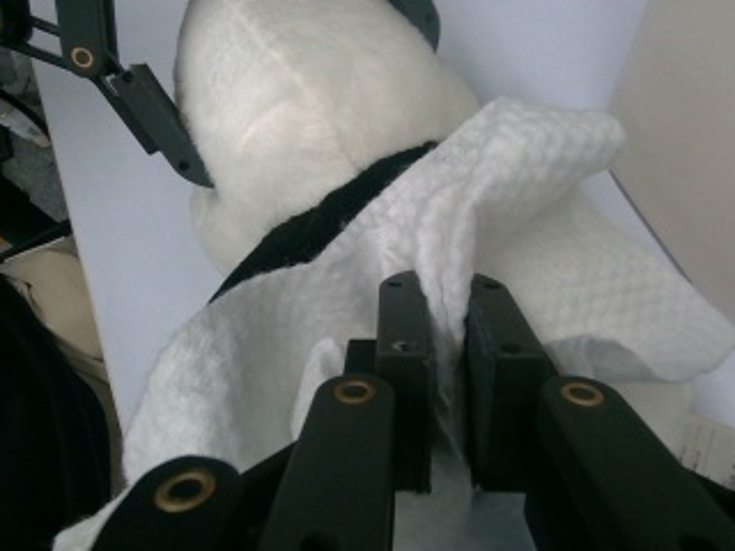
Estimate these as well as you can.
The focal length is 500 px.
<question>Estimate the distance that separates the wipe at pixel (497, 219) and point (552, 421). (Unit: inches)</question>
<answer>Just about 2.6 in.</answer>
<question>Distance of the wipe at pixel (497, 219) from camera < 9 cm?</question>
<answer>No.</answer>
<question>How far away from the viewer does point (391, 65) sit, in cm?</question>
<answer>Point (391, 65) sits about 14.0 cm away.</answer>
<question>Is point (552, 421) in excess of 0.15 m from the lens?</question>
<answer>No.</answer>
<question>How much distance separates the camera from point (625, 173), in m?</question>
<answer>Around 0.232 m.</answer>
